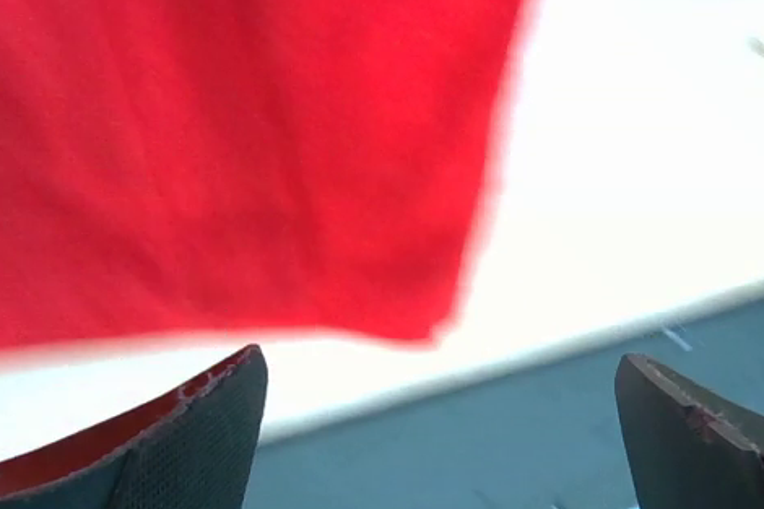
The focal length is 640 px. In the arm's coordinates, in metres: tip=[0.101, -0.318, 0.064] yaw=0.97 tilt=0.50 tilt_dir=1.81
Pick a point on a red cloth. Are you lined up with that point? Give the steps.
Red cloth: pixel (215, 103)
Where the gripper would land: (391, 276)
Error right in the picture ≈ -0.040 m
Error up in the picture ≈ 0.054 m
Picture right, in the arm's axes = (cos(yaw), sin(yaw)) = (cos(0.97), sin(0.97)) = (0.565, 0.825)
Picture up, in the arm's axes = (-sin(yaw), cos(yaw)) = (-0.825, 0.565)
Move = error right × picture right + error up × picture up = -0.040 × (0.565, 0.825) + 0.054 × (-0.825, 0.565) = (-0.067, -0.002) m
Goal = tip + move = (0.101, -0.318) + (-0.067, -0.002) = (0.034, -0.320) m
Length of the move = √((-0.067)² + (-0.002)²) = 0.067 m
Lined up (within 0.02 m)? 0.067 ≥ 0.02, so no
